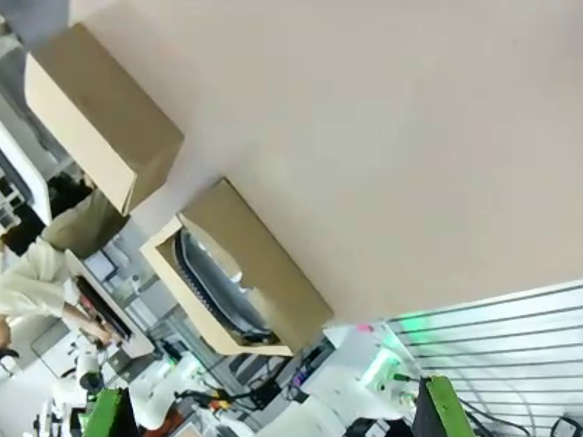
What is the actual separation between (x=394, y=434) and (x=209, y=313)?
70.50 inches

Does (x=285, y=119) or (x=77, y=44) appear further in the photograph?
(x=77, y=44)

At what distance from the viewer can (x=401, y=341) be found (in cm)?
90.1

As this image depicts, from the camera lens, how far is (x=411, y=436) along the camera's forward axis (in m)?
2.272

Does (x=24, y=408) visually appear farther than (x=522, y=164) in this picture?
Yes

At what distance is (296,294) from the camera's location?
0.673 meters

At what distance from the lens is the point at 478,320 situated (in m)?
0.718

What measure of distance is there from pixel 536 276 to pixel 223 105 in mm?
367

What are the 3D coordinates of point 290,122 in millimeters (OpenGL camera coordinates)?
(0, 95, -500)

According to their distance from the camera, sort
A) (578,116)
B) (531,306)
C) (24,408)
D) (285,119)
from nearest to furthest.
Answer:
(578,116), (285,119), (531,306), (24,408)

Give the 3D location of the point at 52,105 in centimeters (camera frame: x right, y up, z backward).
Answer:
(-34.0, 17.0, -67.4)

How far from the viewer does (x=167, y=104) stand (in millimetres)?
645

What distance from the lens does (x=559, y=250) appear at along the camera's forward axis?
1.187ft

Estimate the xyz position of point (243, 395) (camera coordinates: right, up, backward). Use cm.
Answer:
(-23.4, -88.3, -243.9)

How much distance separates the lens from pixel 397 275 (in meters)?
0.539

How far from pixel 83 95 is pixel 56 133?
14.5 centimetres

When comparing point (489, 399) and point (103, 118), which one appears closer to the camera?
point (103, 118)

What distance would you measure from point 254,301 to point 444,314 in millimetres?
317

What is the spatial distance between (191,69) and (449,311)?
51.5cm

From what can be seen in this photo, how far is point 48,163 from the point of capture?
167.5cm

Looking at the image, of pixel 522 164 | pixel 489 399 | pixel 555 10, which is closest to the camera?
pixel 555 10

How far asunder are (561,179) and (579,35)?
10.9 centimetres

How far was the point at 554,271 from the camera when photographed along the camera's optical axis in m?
0.378
